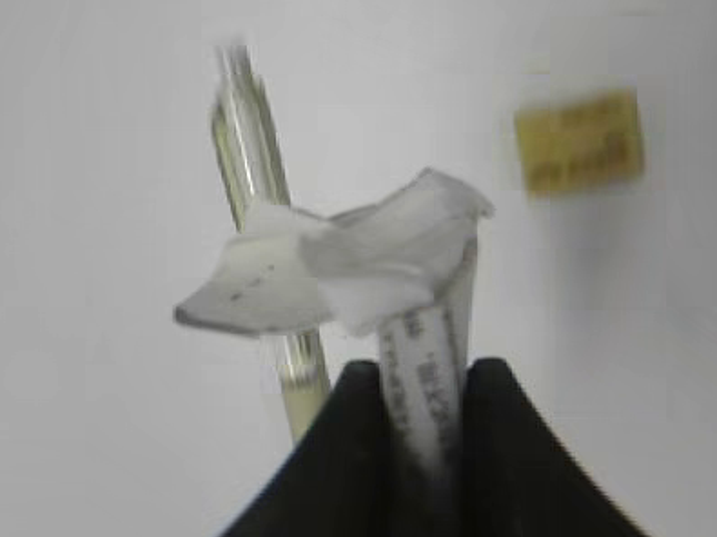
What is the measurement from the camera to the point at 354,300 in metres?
0.114

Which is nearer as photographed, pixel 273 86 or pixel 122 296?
pixel 273 86

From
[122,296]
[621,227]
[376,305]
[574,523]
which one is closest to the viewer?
[574,523]

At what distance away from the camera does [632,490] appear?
274 millimetres

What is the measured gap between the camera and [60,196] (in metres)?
0.284

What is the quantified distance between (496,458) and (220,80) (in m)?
0.198

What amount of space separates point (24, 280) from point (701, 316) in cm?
20.9

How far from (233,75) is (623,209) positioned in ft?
0.398

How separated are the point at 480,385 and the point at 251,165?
0.571 ft

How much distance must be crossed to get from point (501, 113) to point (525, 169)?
0.018 m

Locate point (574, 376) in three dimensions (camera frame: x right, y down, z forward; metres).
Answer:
(0.066, 0.033, 0.270)

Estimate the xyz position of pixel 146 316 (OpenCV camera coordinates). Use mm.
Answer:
(-66, 15, 288)

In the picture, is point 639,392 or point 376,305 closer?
point 376,305

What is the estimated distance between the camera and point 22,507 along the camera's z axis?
1.016ft

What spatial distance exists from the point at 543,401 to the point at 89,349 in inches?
5.68

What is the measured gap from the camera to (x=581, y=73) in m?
0.248

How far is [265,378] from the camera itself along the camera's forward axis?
0.935 feet

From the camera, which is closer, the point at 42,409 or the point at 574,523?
the point at 574,523

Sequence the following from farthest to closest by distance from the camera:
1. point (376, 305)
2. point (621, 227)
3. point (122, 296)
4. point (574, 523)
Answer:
1. point (122, 296)
2. point (621, 227)
3. point (376, 305)
4. point (574, 523)

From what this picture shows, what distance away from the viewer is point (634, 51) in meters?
0.244

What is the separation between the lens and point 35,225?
28.7 centimetres

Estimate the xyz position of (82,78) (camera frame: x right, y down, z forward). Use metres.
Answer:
(-0.082, -0.057, 0.273)

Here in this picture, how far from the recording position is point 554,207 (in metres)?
0.259
